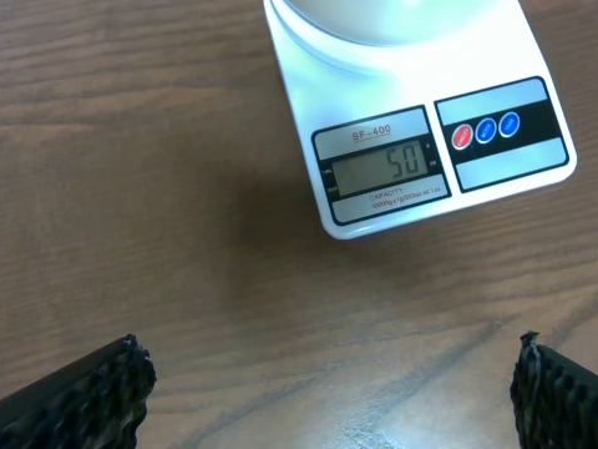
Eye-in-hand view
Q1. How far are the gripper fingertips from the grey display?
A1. 5.9 inches

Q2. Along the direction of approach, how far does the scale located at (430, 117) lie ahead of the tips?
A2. 6.4 inches

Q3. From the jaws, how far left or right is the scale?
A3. right: 2.1 inches

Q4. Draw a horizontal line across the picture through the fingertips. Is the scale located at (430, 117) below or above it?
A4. above

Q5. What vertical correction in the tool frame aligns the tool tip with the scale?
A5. up: 1.0 inches

